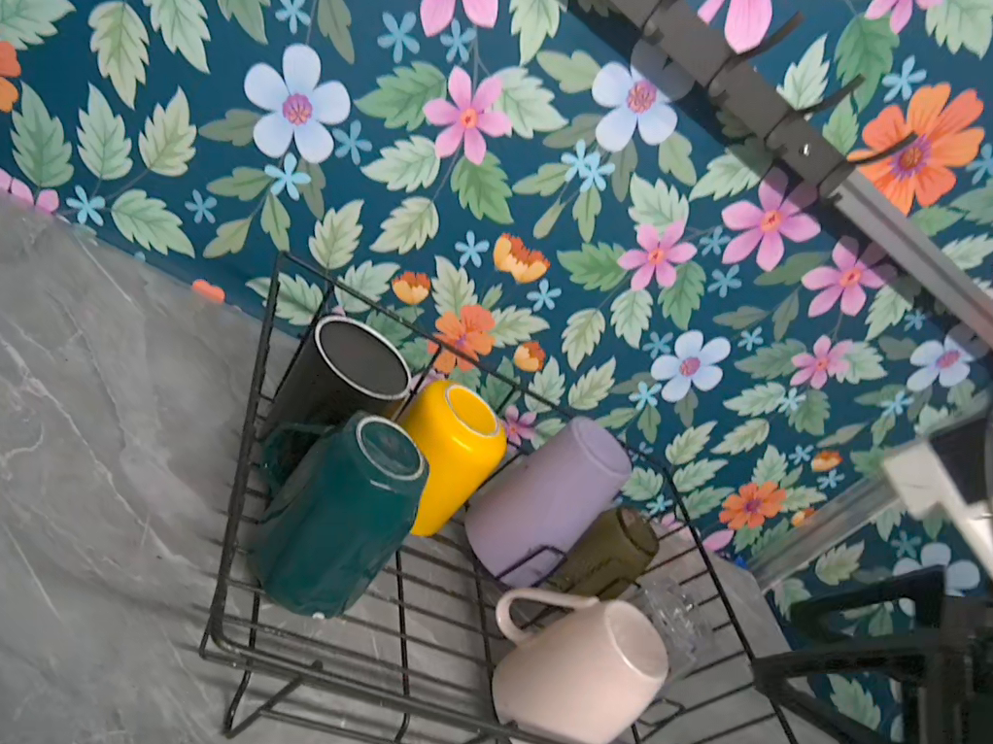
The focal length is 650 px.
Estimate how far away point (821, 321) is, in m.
0.722
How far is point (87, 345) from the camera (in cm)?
50.0
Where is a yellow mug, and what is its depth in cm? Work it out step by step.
Position in the image: (451, 419)
Edges: (447, 381), (461, 506)
Apparent span = sqrt((461 - 447)^2 + (506 - 381)^2) = 126 px
True span ≈ 9.2 cm
Distance from the camera = focal length * true span / apparent span = 650 * 9.2 / 126 = 47.5 cm
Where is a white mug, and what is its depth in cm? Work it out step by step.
Position in the image: (580, 678)
Edges: (503, 660), (663, 683)
Apparent span = sqrt((663 - 503)^2 + (683 - 660)^2) = 162 px
True span ≈ 11.0 cm
Distance from the camera = focal length * true span / apparent span = 650 * 11.0 / 162 = 44.1 cm
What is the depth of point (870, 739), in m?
0.288
